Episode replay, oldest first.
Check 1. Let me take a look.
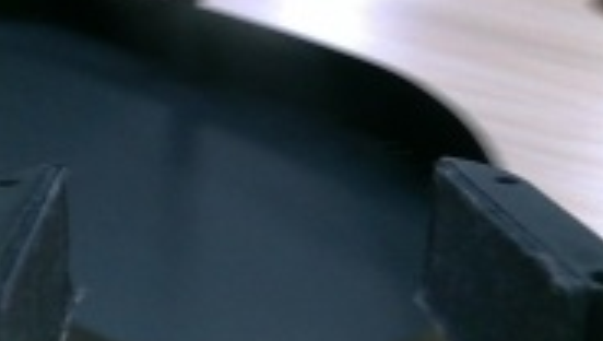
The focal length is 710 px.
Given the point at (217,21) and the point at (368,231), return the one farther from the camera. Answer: the point at (217,21)
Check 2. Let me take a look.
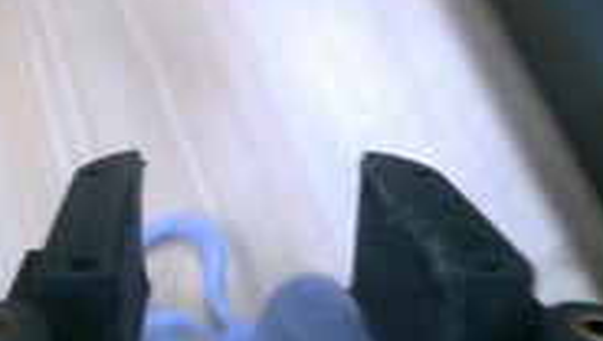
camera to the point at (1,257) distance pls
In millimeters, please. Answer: 162 millimetres
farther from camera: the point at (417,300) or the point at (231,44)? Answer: the point at (231,44)
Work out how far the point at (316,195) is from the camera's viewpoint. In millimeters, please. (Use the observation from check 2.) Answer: 164 millimetres
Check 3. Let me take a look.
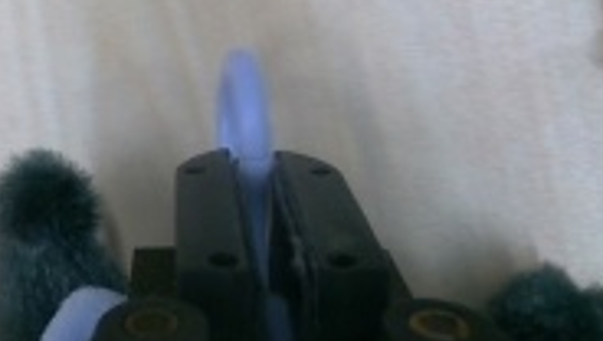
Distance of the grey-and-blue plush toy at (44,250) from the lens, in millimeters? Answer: 109 millimetres
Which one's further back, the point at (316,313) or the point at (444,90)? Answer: the point at (444,90)
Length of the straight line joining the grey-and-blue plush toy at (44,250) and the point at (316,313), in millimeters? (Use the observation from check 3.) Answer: 53 millimetres
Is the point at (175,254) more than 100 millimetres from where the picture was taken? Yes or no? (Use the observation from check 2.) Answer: yes
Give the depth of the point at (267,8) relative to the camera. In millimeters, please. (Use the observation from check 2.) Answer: 181 millimetres
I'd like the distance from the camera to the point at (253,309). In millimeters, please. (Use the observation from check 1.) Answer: 202 millimetres
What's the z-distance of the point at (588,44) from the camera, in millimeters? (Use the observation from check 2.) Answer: 170 millimetres
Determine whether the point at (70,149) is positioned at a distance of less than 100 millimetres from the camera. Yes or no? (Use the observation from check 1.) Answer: no
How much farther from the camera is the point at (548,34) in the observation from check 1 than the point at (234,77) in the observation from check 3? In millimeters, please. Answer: 257 millimetres
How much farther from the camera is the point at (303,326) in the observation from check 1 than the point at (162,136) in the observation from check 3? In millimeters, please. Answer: 74 millimetres
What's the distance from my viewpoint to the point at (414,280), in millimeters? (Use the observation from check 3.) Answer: 122 millimetres
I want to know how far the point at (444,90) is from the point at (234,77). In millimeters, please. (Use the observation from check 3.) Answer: 34 millimetres
